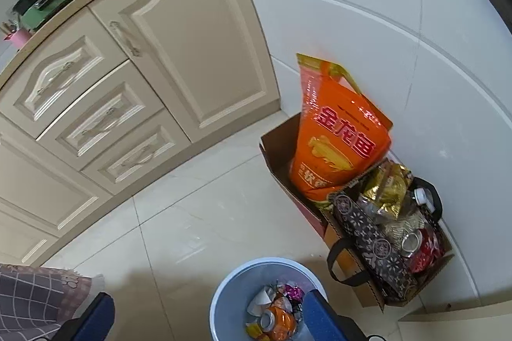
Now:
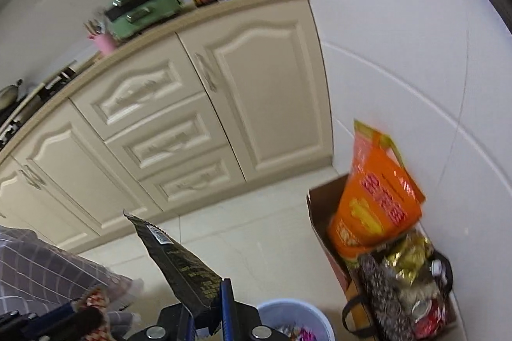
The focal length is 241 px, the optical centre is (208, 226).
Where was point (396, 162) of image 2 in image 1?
[352, 90]
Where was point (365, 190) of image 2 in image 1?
[323, 126]
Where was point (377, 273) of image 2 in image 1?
[357, 212]
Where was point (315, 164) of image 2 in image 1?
[263, 111]
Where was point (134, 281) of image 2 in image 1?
[94, 279]
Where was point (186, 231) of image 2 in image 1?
[143, 209]
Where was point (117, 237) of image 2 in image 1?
[77, 234]
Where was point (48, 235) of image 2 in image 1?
[10, 253]
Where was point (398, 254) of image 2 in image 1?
[375, 188]
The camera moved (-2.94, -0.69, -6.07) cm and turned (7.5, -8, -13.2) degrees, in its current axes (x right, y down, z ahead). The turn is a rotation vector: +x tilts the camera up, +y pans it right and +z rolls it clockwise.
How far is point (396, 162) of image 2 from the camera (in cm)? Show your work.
Match in image 1: (352, 90)
Lens distortion: too large to triangulate
Estimated depth: about 43.6 cm
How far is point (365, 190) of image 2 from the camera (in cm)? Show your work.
Match in image 1: (323, 126)
Lens distortion: too large to triangulate
Estimated depth: about 54.0 cm
